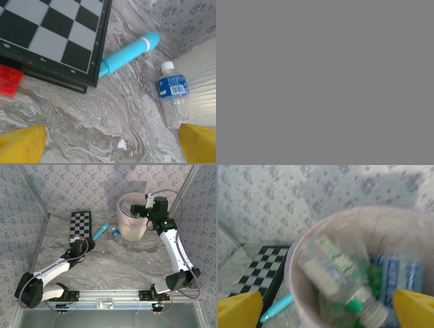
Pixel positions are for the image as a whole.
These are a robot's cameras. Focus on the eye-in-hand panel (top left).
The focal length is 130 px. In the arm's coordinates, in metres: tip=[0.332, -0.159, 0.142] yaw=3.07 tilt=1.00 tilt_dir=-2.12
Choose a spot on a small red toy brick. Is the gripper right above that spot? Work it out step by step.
Small red toy brick: pixel (9, 80)
Spot straight below the gripper: (60, 134)
Offset right in the picture ≈ -0.074 m
Offset up in the picture ≈ 0.058 m
Picture right, in the arm's axes = (cos(yaw), sin(yaw)) = (cos(3.07), sin(3.07)) = (-0.997, 0.072)
Picture up, in the arm's axes = (-sin(yaw), cos(yaw)) = (-0.072, -0.997)
Move = offset right * picture right + offset up * picture up = -0.074 * (-0.997, 0.072) + 0.058 * (-0.072, -0.997) = (0.070, -0.063) m
Target = tip + move = (0.332, -0.159) + (0.070, -0.063) = (0.402, -0.222) m
Length of the move = sqrt(0.070^2 + (-0.063)^2) = 0.094 m
Lined up (within 0.02 m)? 0.094 >= 0.02, so no
